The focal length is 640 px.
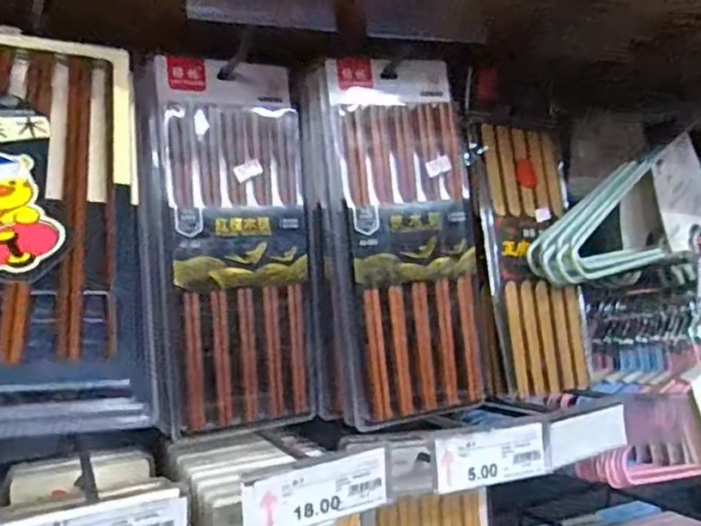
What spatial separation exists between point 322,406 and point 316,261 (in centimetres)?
12.5

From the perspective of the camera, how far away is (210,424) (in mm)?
496

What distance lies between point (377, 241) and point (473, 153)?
0.158 meters

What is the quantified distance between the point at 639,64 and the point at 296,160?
0.410 m

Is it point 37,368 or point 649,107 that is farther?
point 649,107

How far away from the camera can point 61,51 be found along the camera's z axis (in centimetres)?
40.2

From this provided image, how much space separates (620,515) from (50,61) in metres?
0.898

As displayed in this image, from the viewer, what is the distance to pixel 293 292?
1.716 ft

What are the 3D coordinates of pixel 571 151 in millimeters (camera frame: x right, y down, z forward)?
(276, -139, 793)

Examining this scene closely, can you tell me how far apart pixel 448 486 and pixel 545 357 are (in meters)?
0.210

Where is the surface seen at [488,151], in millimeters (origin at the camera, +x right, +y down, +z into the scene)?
(130, -105, 597)

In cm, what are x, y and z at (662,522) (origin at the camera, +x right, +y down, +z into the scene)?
(41.5, 34.5, 84.6)

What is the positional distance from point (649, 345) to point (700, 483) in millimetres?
479

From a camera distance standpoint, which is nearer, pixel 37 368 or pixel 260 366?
pixel 37 368

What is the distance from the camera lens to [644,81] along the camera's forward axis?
72.4 centimetres

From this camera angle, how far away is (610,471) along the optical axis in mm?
560

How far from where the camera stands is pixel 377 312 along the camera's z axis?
1.654ft

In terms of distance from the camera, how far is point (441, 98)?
0.544m

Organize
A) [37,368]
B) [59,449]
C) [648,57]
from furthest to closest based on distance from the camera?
[648,57], [59,449], [37,368]

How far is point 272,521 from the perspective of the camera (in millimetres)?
393

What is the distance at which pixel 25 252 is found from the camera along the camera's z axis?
0.981 feet

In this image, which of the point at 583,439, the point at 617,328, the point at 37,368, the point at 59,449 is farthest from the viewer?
the point at 617,328

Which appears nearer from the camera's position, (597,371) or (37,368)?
(37,368)
